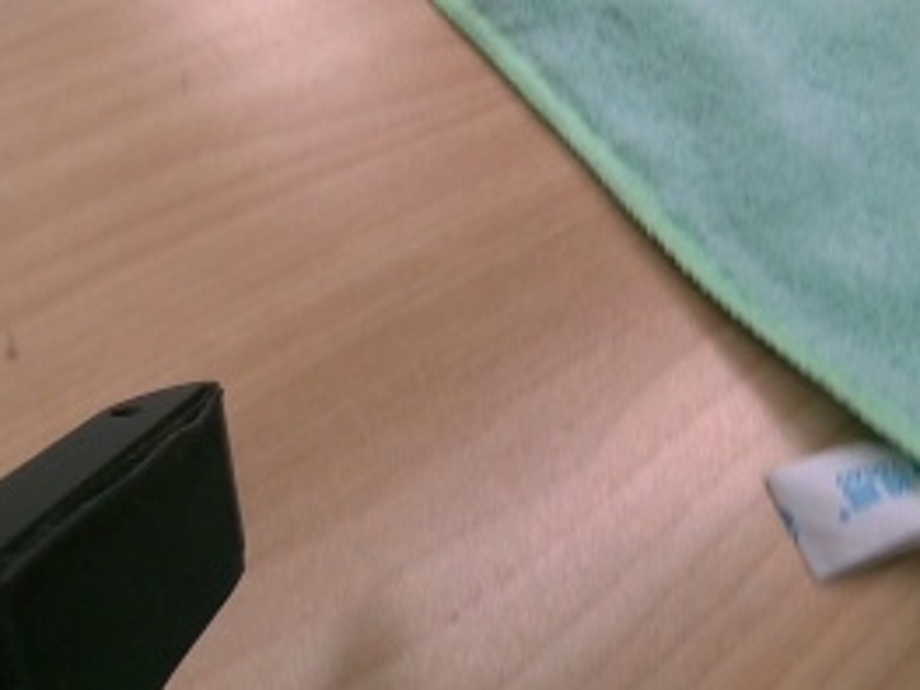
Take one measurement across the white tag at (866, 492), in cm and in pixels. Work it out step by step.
True size ≈ 2.1 cm
Edges: (849, 444), (890, 560)
Size in the image = √((890 - 849)² + (560 - 444)²) = 123 px
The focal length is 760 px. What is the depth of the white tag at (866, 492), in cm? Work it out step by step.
Depth = focal length · true size / size in the image = 760 · 2.1 / 123 = 13.0 cm
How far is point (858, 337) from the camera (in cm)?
14.9
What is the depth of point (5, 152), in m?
0.173
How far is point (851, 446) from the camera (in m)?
0.139
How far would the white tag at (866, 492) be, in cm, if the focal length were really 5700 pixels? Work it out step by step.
Depth = focal length · true size / size in the image = 5700 · 2.1 / 123 = 97.3 cm
